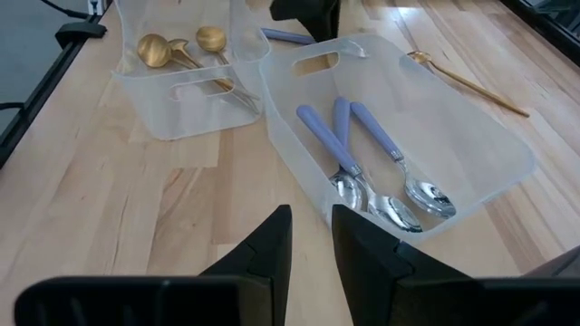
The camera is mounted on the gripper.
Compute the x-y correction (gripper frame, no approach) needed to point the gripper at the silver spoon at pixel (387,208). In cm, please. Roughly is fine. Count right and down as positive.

7, 7

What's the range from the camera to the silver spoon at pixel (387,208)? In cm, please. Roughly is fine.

25

